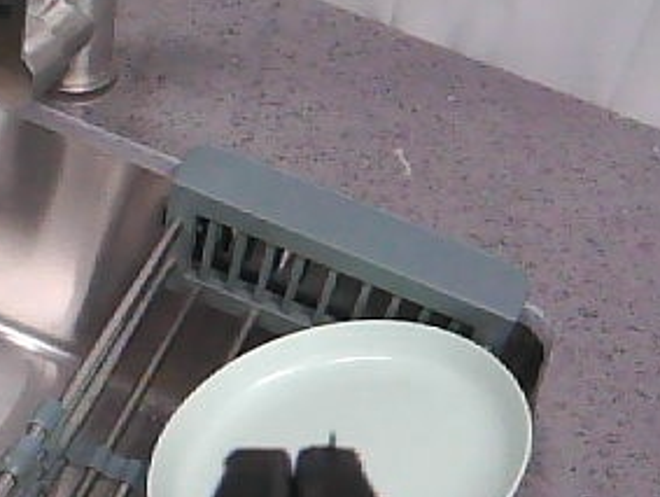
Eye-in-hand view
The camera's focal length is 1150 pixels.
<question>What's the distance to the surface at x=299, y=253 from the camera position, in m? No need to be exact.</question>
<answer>0.60 m</answer>
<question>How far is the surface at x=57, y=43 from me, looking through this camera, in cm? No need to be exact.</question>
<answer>56 cm</answer>
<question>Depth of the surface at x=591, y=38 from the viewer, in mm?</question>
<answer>674 mm</answer>
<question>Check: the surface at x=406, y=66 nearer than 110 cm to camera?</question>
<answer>yes</answer>
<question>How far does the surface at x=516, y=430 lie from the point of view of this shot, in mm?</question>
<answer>528 mm</answer>
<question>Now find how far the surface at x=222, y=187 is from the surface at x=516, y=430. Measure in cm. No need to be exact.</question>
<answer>19 cm</answer>
